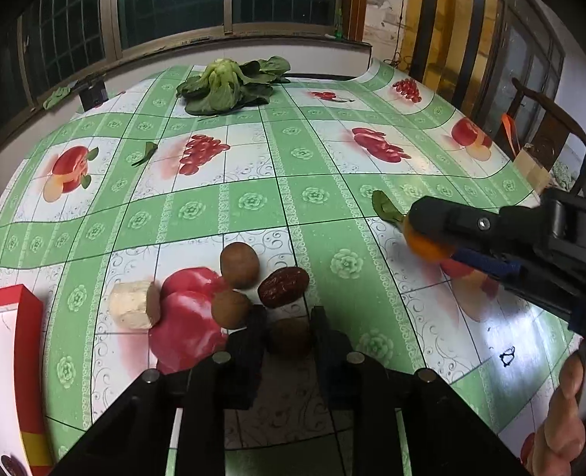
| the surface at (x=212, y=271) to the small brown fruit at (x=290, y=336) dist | 6.6 centimetres. |
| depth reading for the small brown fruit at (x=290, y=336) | 10.8 centimetres. |
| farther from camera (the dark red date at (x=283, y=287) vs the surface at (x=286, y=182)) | The surface at (x=286, y=182). |
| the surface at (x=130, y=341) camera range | 10.7 centimetres. |
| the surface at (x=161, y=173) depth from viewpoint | 20.9 centimetres. |
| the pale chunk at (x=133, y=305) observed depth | 9.9 centimetres. |
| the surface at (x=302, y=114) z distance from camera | 31.3 centimetres. |
